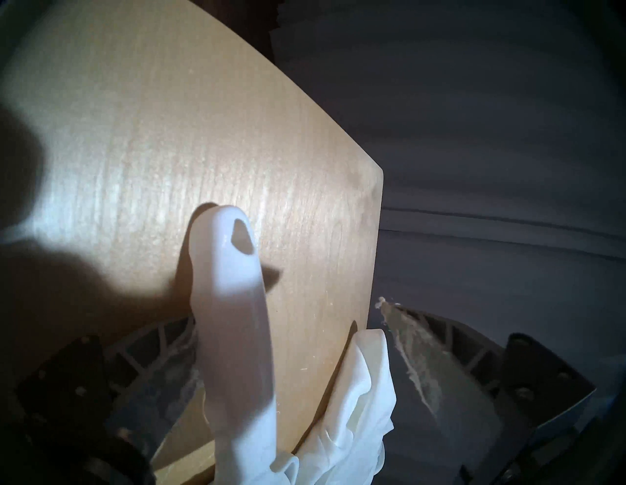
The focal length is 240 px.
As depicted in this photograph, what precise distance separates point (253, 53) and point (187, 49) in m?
0.04

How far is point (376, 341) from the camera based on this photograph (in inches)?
12.09

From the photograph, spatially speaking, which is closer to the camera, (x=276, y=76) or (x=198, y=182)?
(x=198, y=182)

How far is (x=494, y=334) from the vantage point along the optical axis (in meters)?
0.77

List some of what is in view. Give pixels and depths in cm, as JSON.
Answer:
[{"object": "crumpled thin white sheet", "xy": [355, 406], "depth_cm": 28.5}, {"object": "white handle", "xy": [234, 322], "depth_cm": 8.5}]

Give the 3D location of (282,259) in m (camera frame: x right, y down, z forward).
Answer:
(-0.018, 0.012, 0.159)

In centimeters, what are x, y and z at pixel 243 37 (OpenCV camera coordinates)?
(-30.8, -95.0, 96.6)

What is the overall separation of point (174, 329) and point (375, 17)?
4.275 ft

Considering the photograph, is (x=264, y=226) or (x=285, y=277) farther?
(x=285, y=277)

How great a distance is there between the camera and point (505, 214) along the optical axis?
72.3cm

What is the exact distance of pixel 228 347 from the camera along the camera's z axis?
0.08 m

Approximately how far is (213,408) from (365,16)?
4.415 feet

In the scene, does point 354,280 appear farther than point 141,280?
Yes

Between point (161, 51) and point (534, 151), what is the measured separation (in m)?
1.03

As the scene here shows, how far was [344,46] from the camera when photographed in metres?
0.94

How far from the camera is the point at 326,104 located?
3.290 feet

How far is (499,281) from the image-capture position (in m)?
0.77

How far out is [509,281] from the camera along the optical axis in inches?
29.54
